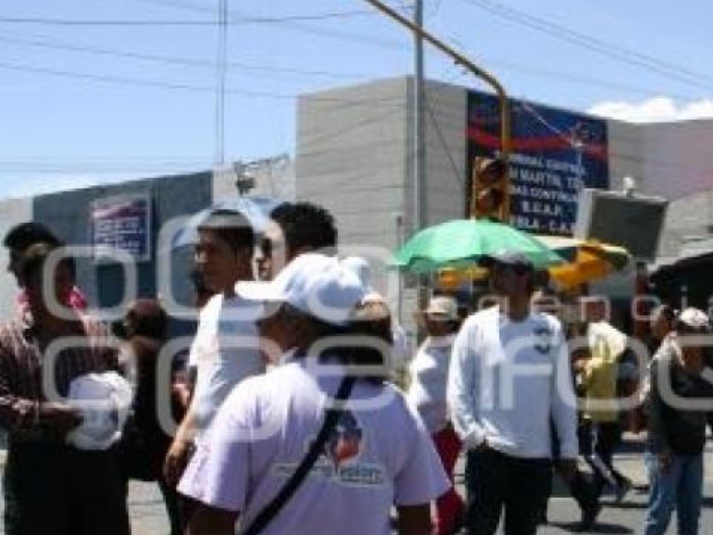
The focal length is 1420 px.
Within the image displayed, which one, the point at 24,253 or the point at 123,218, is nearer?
the point at 24,253

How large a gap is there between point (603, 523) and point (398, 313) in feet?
40.2

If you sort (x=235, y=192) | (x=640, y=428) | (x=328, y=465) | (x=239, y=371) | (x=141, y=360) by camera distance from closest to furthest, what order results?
(x=328, y=465)
(x=239, y=371)
(x=141, y=360)
(x=640, y=428)
(x=235, y=192)

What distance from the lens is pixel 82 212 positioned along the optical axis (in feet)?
90.8

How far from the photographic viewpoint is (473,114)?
26.4m

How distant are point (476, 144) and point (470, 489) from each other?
19.8m

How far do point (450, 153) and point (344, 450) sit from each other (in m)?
22.7

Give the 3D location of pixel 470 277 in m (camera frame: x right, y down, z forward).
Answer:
(1.39, 0.12, 17.41)

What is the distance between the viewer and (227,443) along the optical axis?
11.3 ft

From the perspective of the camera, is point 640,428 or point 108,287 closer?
point 640,428

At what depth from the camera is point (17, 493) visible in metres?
6.30

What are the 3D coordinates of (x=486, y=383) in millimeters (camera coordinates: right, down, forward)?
(638, 569, 6950)

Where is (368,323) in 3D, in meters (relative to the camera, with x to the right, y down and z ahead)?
(0.03, 0.14, 3.60)

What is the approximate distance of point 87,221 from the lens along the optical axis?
27.5 m

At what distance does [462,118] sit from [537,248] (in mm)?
12014

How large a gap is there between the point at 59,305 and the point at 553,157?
22.2 m

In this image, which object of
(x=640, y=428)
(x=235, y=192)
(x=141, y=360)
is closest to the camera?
(x=141, y=360)

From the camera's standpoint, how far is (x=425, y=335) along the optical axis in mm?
10426

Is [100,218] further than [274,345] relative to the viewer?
Yes

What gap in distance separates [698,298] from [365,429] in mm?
25826

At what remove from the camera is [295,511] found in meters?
3.42

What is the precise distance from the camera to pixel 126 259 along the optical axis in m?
26.3

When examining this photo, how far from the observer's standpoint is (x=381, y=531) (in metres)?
3.53
